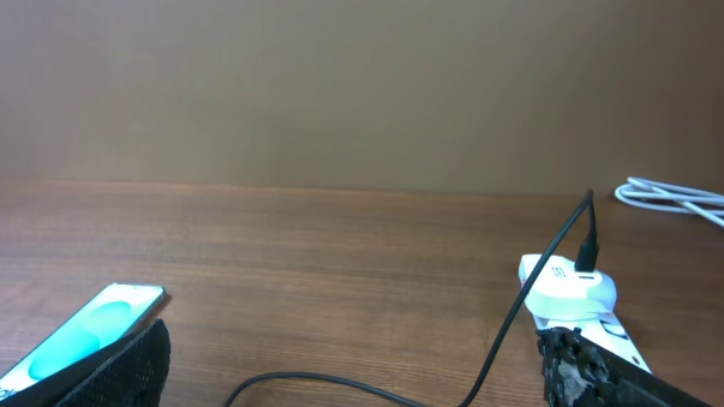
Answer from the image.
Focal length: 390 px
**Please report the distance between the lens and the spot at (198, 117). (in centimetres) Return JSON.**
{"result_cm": 62.9}

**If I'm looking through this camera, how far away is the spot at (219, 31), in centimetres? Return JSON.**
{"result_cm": 56.9}

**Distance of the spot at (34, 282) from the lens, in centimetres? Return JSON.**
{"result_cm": 42.6}

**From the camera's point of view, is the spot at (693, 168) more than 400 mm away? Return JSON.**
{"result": true}

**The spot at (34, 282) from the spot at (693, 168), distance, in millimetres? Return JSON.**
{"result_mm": 892}

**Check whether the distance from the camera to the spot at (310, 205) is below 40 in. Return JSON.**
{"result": true}

